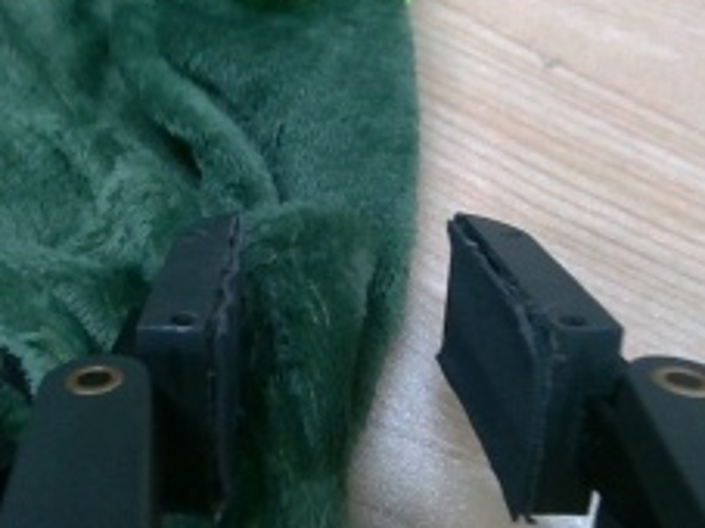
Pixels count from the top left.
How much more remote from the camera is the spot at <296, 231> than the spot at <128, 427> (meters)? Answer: 0.022
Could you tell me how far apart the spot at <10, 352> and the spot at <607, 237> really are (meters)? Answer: 0.105
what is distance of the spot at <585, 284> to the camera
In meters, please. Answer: 0.129
